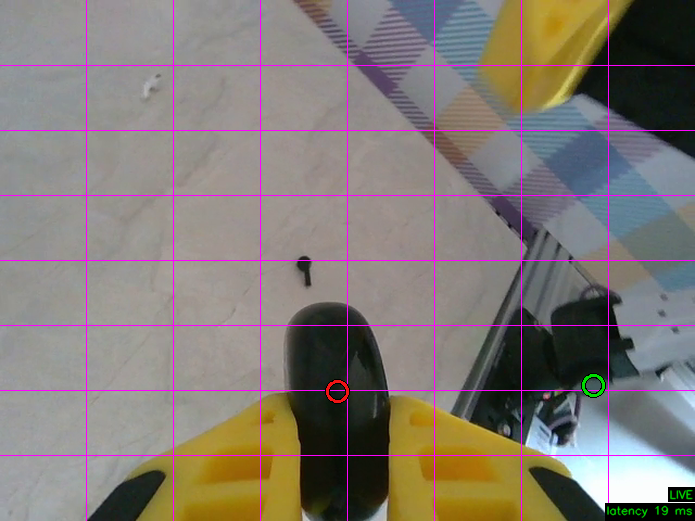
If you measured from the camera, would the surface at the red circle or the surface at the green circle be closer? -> The surface at the red circle.
